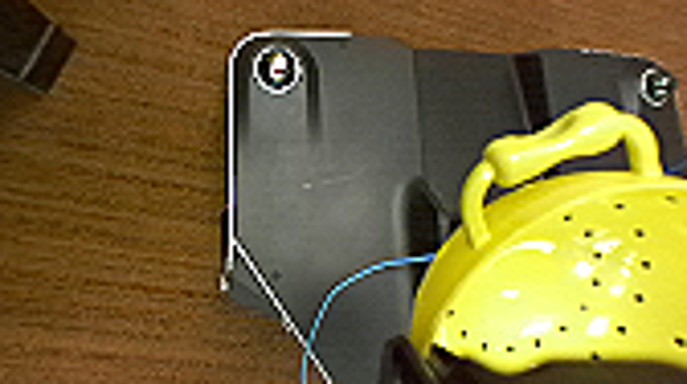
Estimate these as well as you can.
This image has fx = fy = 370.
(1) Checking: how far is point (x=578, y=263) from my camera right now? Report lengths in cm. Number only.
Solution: 14.6
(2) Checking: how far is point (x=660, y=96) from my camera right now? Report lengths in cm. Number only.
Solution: 53.7
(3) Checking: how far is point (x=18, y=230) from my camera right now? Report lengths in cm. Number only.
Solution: 57.9
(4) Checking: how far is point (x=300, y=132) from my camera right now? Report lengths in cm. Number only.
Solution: 44.3
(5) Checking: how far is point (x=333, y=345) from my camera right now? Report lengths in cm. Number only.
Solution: 40.8
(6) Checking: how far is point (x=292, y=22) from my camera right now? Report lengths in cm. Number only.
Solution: 51.4
